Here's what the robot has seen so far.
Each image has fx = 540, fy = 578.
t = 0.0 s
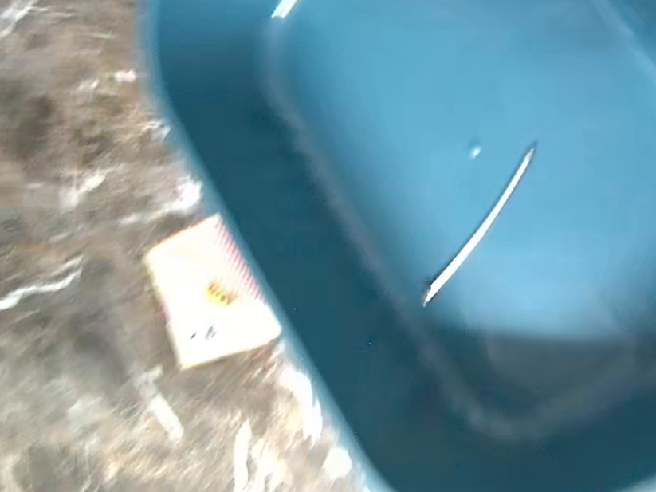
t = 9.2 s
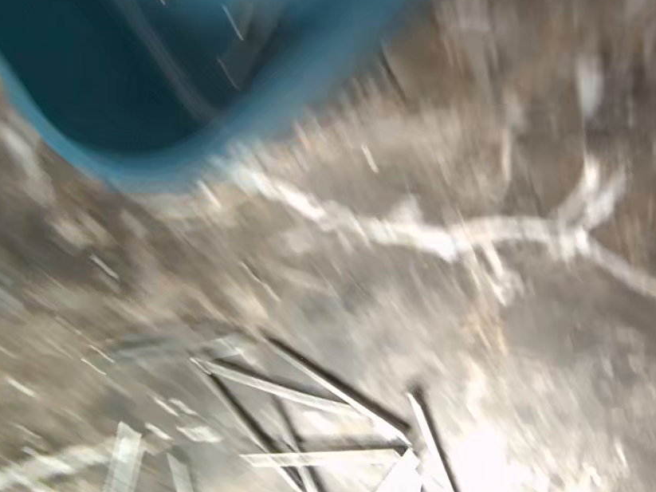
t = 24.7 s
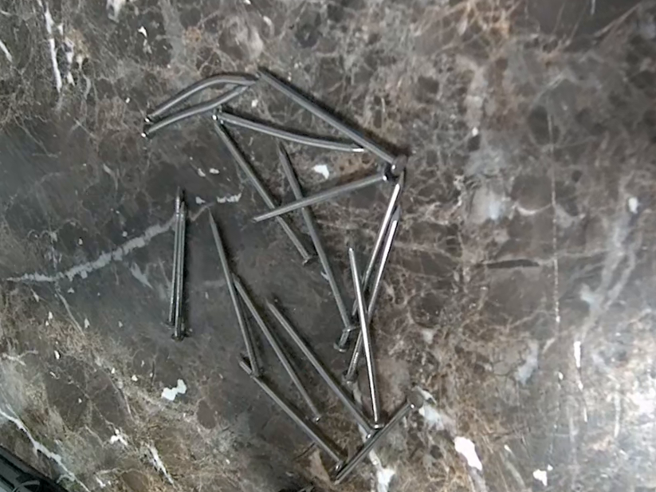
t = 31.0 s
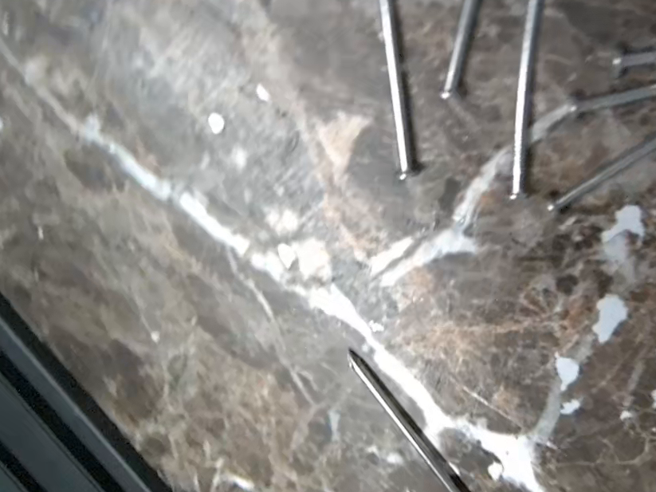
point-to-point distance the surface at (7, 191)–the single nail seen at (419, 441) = 0.150 meters.
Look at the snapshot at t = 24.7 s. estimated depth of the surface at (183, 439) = 0.333 meters.
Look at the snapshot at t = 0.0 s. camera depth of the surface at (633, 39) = 0.177 meters.
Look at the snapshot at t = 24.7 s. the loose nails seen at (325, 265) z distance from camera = 0.213 meters.
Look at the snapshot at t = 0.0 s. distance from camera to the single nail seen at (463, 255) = 0.224 meters.
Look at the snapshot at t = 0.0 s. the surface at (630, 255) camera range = 0.185 meters.
